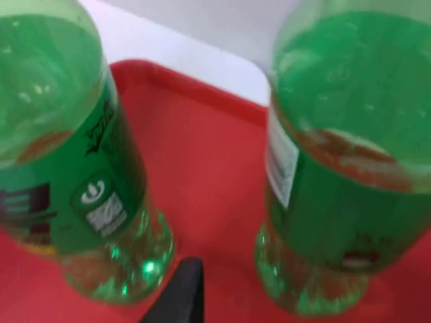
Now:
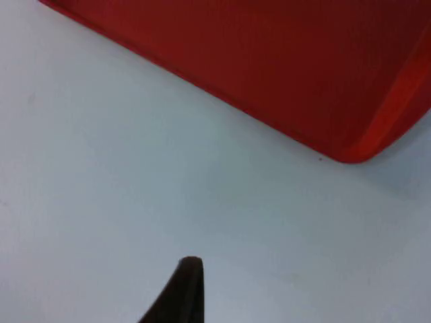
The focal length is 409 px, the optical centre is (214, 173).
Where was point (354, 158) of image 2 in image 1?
out of view
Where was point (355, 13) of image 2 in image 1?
out of view
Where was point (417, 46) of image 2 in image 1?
out of view
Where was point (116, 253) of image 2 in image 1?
out of view
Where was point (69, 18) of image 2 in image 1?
out of view
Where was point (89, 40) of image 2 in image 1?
out of view
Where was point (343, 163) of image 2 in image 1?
out of view
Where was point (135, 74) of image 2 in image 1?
out of view
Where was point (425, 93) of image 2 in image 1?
out of view
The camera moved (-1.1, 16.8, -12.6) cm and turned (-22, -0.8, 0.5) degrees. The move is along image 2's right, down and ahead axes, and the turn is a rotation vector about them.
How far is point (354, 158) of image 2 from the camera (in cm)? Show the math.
In image 1: out of view, so can't triangulate
Depth: about 33.9 cm
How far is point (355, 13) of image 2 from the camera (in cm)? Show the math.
In image 1: out of view, so can't triangulate
Depth: about 36.6 cm
